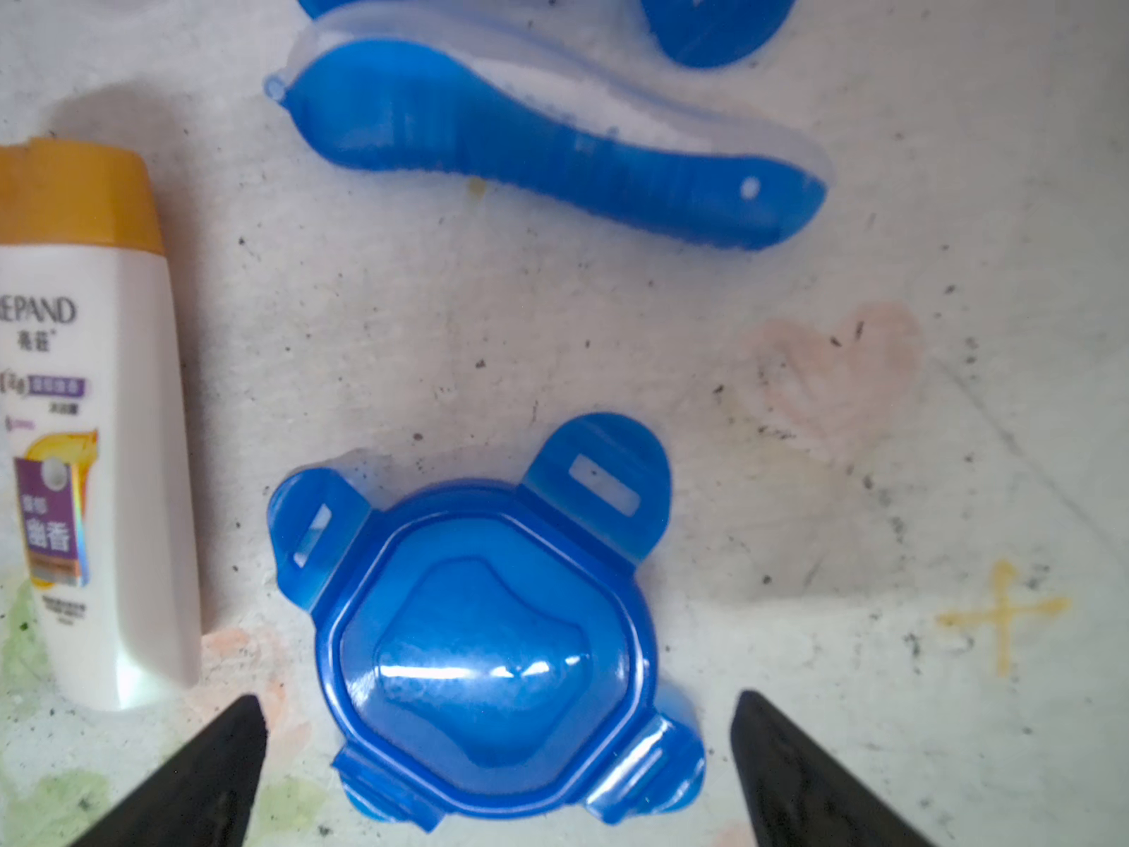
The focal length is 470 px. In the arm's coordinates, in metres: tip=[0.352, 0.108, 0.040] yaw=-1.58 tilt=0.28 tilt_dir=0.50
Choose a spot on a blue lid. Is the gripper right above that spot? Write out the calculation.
Blue lid: pixel (484, 630)
Spot straight below the gripper: (511, 640)
Offset right in the picture: about -0.007 m
Offset up in the picture: about 0.002 m
Picture right, in the arm's axes = (cos(yaw), sin(yaw)) = (cos(-1.58), sin(-1.58)) = (-0.009, -1.000)
Picture up, in the arm's axes = (-sin(yaw), cos(yaw)) = (1.000, -0.009)
Move = offset right * picture right + offset up * picture up = -0.007 * (-0.009, -1.000) + 0.002 * (1.000, -0.009) = (0.002, 0.007) m
Target = tip + move = (0.352, 0.108) + (0.002, 0.007) = (0.354, 0.115) m
Distance to move = sqrt(0.002^2 + 0.007^2) = 0.007 m
Lined up (within 0.02 m)? 0.007 < 0.02, so yes
